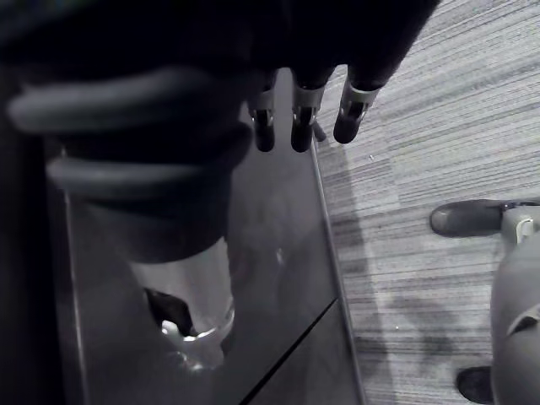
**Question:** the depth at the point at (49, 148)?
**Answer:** 106 mm.

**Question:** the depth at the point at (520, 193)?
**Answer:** 469 mm.

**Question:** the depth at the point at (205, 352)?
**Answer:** 85 mm.

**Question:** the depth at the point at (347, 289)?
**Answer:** 603 mm.

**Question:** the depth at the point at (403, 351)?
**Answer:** 541 mm.

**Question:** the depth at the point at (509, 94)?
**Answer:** 485 mm.

